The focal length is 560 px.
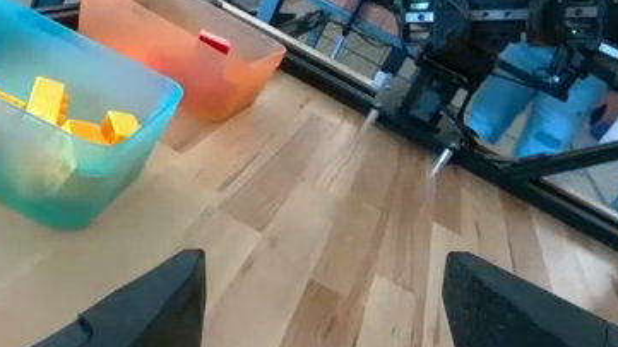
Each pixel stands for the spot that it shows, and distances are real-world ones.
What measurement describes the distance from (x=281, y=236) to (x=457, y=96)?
1.415 ft

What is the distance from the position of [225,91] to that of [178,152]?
83 millimetres

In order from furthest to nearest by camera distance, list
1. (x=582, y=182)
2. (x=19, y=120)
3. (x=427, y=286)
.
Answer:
(x=582, y=182) > (x=427, y=286) > (x=19, y=120)

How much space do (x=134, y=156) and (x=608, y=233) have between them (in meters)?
0.640

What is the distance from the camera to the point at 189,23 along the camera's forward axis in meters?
0.622

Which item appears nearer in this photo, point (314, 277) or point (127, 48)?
point (314, 277)

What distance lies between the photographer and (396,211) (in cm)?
53.9

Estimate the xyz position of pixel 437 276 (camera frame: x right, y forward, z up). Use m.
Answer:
(0.106, 0.466, -0.086)

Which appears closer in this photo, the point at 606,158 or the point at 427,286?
the point at 427,286

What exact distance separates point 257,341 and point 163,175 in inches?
6.19

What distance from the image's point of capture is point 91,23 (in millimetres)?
518

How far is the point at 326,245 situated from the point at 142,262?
15.2 centimetres

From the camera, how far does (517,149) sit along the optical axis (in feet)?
2.379

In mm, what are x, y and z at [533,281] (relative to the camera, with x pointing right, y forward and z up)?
(215, 541, -104)

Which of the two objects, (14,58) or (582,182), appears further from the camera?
(582,182)

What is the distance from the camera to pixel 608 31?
55.6cm

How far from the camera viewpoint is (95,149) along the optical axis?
0.281m

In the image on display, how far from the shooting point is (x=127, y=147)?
0.301 m

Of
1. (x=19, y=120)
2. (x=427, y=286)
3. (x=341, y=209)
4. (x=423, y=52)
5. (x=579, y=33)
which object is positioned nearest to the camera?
(x=19, y=120)

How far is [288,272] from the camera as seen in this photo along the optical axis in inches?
14.88

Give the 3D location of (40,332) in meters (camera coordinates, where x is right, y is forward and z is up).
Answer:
(-0.126, 0.251, -0.074)

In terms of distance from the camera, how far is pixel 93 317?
0.241ft

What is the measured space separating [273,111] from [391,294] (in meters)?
0.271
